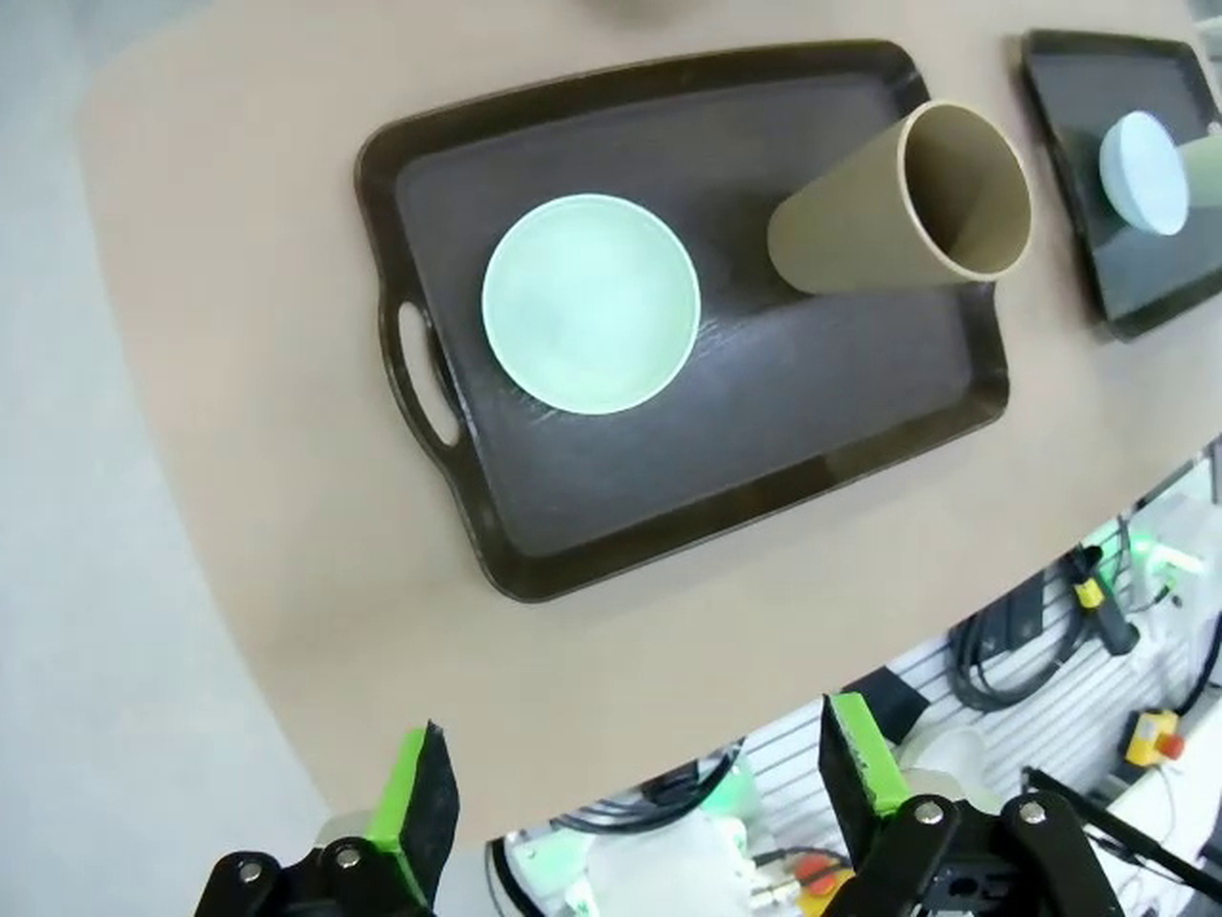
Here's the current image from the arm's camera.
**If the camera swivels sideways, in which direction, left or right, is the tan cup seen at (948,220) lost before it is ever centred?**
left

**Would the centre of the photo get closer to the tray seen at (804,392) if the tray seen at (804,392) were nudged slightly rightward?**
no

